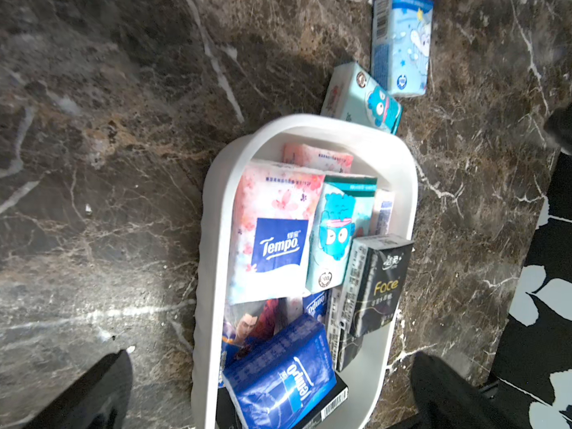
- How far ahead of the fingertips is the light-blue cartoon pack at (x=401, y=9), measured along the gripper's pointing direction?
A. 85 millimetres B. 204 millimetres C. 55 millimetres D. 132 millimetres
- B
- Along the gripper's pointing direction, would the blue Tempo pack at (x=277, y=383) lie beyond a 24 millimetres advance?
A. Yes B. No
- A
- Estimate the vertical offset, in the tool frame, from the end-effector axis to the light-blue cartoon pack at (x=401, y=9).
A. 122 millimetres up B. 122 millimetres down
- A
- how far forward must the claw go to be level with the white box at (x=381, y=155)
A. 226 millimetres B. 136 millimetres
- B
- Need to align with the white box at (x=381, y=155): what's my horizontal and vertical correction?
A. 76 millimetres to the left / 30 millimetres up B. 76 millimetres to the right / 30 millimetres up C. 76 millimetres to the left / 30 millimetres down D. 76 millimetres to the right / 30 millimetres down
- B
- Left or right of the gripper: the teal cartoon pack at (x=343, y=212)?
A. left B. right
- B
